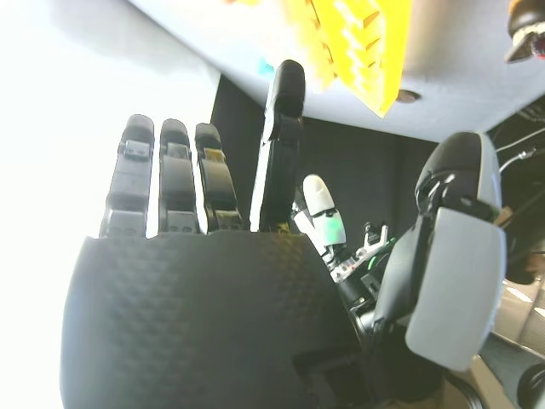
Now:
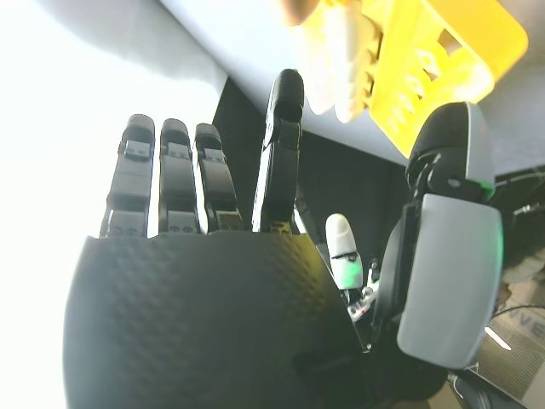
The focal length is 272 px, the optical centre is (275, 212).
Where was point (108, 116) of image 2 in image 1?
[113, 117]
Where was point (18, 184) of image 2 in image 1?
[43, 177]
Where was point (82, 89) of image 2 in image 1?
[88, 95]
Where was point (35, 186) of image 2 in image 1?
[57, 178]
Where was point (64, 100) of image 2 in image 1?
[74, 105]
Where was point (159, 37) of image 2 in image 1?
[150, 45]
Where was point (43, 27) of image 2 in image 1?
[50, 46]
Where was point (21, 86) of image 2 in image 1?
[38, 96]
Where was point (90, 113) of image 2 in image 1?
[97, 115]
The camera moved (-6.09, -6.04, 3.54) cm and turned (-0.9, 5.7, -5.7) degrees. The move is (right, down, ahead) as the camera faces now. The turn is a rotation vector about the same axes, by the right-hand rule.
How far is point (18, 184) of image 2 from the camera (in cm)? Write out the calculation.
Match in image 1: (43, 177)
Lens distortion: too large to triangulate
Estimated depth ~ 32.1 cm
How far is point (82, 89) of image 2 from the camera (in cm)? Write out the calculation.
Match in image 1: (88, 95)
Lens distortion: too large to triangulate
Estimated depth ~ 35.3 cm
